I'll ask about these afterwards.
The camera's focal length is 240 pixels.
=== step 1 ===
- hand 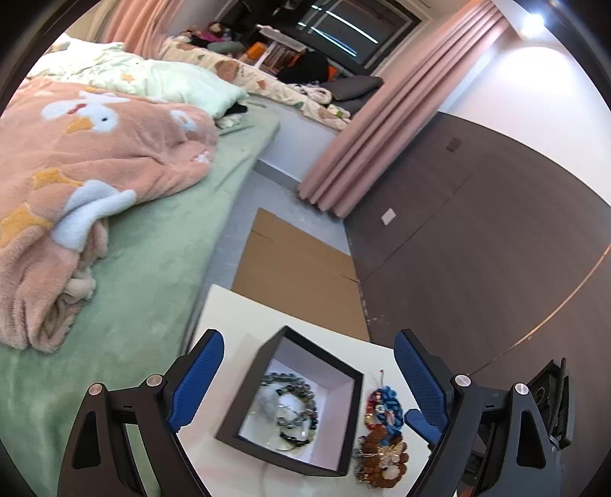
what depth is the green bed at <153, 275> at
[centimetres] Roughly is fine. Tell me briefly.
About 22 cm.
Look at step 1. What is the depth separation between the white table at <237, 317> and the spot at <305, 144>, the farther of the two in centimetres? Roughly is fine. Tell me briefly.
Approximately 119 cm.
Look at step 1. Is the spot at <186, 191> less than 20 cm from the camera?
No
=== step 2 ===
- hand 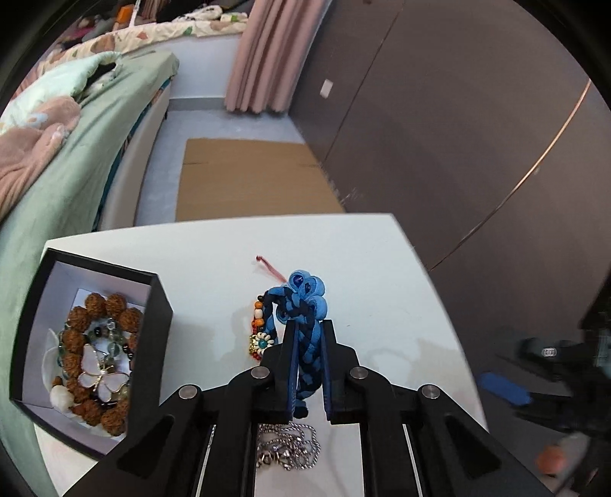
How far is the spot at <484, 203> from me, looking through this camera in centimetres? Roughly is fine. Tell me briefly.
44 cm.
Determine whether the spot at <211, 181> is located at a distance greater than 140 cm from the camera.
No
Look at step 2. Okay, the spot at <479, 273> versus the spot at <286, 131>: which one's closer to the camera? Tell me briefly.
It looks like the spot at <479, 273> is nearer.
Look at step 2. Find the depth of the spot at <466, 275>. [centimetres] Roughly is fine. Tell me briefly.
Approximately 51 cm.
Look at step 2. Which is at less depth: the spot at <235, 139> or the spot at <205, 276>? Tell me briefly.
That would be the spot at <205, 276>.
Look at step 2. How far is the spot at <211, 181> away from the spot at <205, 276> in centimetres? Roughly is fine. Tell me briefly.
Estimated: 81 cm.
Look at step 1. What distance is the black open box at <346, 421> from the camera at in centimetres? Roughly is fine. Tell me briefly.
Around 19 cm.
